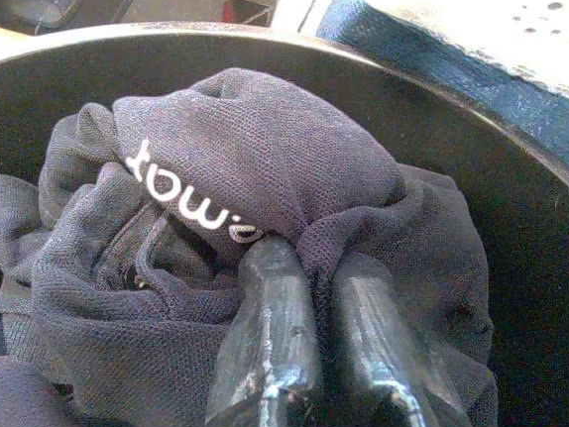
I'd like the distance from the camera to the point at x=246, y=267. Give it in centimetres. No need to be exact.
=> Around 9 centimetres
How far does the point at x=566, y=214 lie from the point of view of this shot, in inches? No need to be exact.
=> Around 6 inches
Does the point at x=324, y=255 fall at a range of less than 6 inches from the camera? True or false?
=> True
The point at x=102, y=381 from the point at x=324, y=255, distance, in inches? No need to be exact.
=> Around 2 inches
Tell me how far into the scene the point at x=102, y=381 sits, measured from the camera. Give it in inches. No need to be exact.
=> Around 3 inches
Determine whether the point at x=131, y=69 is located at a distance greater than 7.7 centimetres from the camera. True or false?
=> True
